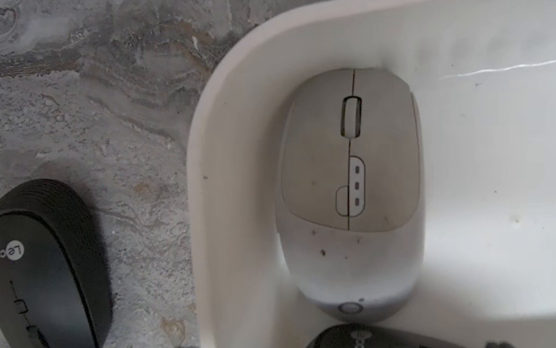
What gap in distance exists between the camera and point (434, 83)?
16.3 cm

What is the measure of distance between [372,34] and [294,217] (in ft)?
0.236

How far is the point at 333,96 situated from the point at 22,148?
0.635ft

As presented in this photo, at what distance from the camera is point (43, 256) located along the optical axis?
0.680 ft

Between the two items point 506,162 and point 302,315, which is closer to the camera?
point 506,162

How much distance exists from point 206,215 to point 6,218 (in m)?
0.134

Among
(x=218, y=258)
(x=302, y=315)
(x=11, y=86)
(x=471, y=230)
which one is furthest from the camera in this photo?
(x=11, y=86)

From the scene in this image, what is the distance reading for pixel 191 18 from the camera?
206mm

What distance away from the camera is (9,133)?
0.817 ft

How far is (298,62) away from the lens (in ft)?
0.473

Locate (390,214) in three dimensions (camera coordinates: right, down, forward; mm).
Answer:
(45, 15, 142)

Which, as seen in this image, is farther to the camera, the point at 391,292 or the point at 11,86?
the point at 11,86

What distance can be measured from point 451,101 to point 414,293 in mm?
87

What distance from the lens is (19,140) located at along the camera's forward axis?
247mm

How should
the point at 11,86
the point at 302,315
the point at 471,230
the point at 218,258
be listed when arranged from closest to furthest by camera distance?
the point at 218,258 < the point at 471,230 < the point at 302,315 < the point at 11,86

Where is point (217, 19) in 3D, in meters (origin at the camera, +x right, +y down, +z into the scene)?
(-0.030, -0.077, 0.201)

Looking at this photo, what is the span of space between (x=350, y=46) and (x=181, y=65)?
0.346 feet

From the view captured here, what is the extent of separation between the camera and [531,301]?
0.155 m

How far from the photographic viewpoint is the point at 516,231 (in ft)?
0.510

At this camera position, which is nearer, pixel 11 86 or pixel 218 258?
pixel 218 258

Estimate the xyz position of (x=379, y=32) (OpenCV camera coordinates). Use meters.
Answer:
(0.038, -0.048, 0.129)

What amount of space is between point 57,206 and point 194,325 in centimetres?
9.1

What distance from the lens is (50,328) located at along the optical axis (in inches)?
8.40
